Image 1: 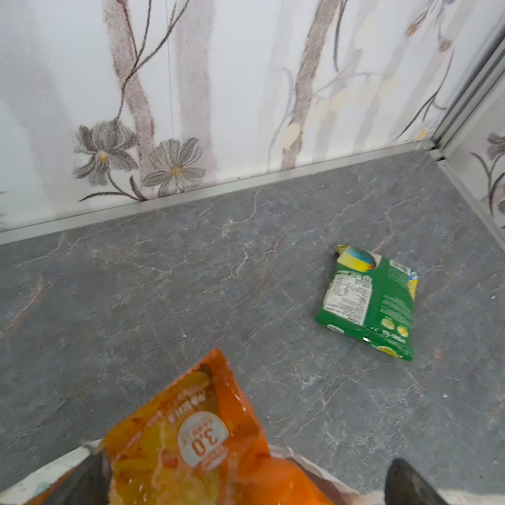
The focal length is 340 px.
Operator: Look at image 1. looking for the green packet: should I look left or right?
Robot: right
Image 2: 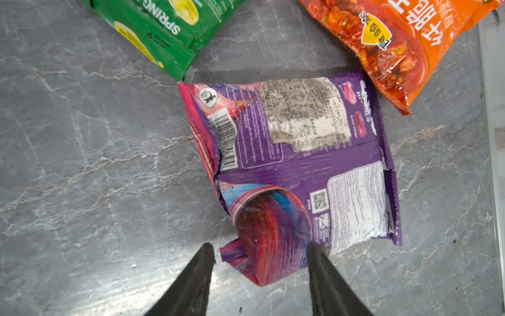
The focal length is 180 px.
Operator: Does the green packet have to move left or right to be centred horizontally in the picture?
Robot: right
